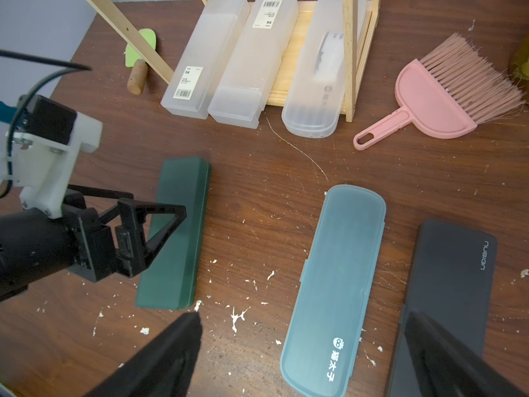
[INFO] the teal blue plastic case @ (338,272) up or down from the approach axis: down
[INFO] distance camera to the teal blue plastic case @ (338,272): 10 inches
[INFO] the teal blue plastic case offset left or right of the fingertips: right: 2 inches
